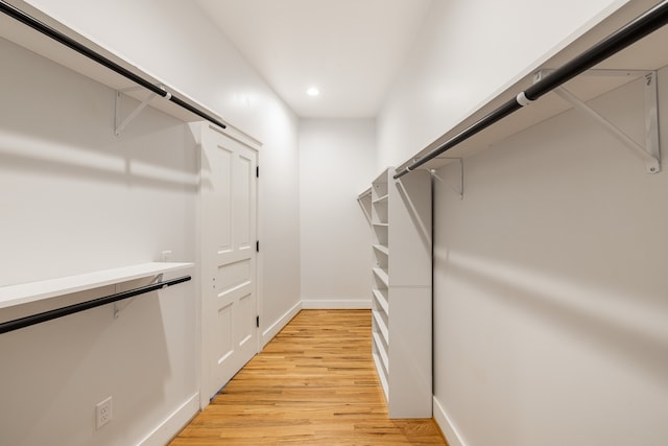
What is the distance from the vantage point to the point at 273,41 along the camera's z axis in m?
2.72

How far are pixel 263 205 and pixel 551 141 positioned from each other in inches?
109

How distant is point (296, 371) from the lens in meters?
2.80

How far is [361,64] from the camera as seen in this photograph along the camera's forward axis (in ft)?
10.4

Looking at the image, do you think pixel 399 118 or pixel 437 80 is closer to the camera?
pixel 437 80

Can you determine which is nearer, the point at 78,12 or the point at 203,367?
the point at 78,12

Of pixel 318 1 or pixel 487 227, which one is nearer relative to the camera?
pixel 487 227

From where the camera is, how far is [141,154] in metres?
1.68

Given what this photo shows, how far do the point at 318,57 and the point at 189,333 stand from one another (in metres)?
2.72

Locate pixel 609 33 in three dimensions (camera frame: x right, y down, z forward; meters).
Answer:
(0.50, -0.35, 0.56)

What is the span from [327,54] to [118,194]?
2.32 m

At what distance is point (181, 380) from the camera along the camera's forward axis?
2020 millimetres

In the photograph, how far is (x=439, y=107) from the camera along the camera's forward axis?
6.74ft

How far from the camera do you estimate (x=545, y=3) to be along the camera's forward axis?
1016 mm

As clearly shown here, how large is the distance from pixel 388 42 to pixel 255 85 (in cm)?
141

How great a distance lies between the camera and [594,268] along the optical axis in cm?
86

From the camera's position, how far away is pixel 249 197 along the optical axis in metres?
3.06

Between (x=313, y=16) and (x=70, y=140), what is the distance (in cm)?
194

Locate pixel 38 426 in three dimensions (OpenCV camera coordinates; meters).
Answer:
(-1.14, 0.78, 1.17)

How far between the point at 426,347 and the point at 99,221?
2048 millimetres

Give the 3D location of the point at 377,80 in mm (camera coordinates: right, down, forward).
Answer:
(504, -1652, 3553)

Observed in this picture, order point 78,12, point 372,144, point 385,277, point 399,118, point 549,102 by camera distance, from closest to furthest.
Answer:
point 549,102 < point 78,12 < point 385,277 < point 399,118 < point 372,144

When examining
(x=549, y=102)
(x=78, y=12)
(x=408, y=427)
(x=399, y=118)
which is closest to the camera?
(x=549, y=102)
